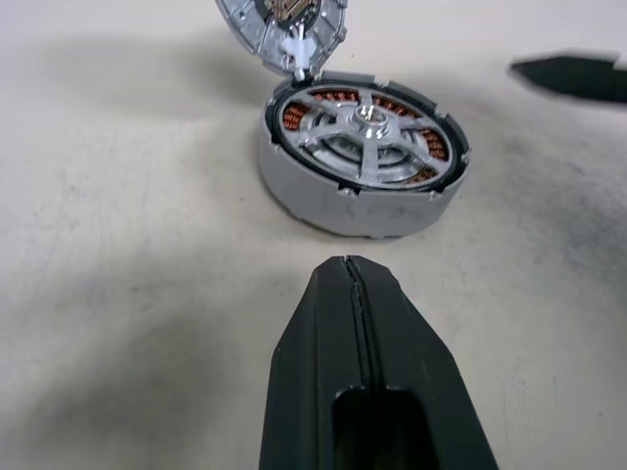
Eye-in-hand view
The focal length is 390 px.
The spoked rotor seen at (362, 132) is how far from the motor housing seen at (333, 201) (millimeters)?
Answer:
roughly 44 mm
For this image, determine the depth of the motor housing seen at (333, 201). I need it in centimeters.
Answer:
Approximately 14.5 cm.
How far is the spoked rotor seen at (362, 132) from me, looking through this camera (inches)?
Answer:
6.7 in or so.
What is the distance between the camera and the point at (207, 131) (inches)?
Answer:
Its depth is about 7.7 in.
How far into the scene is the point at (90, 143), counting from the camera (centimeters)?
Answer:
17.7 cm.
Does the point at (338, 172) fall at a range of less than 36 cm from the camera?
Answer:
Yes
